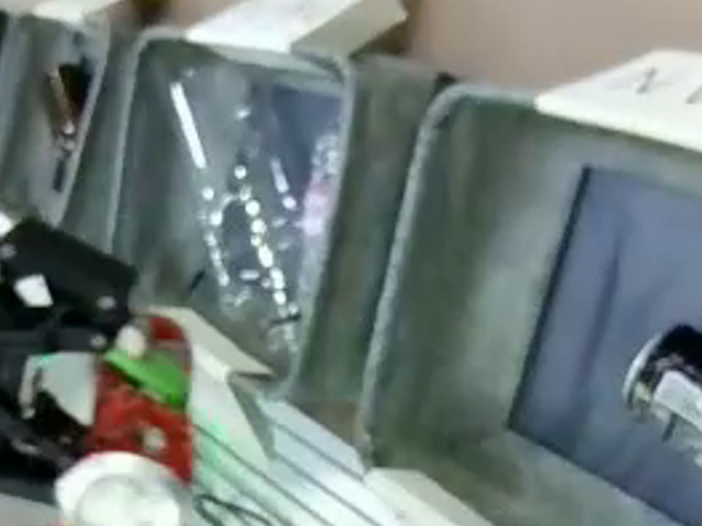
Which has the lower depth value, the spot at pixel 262,41 or the spot at pixel 513,164?
Answer:
The spot at pixel 513,164
Of the two, the spot at pixel 479,92 and the spot at pixel 452,4, which one is farther back?
Answer:
The spot at pixel 452,4
Pick the nearer of the spot at pixel 351,46 and the spot at pixel 489,473.
Answer:
The spot at pixel 489,473
In this picture, how far from the camera is the spot at pixel 569,60?
Answer:
568 millimeters
In the actual world, the spot at pixel 569,60 is how far from the spot at pixel 479,92?
Answer:
112 millimeters
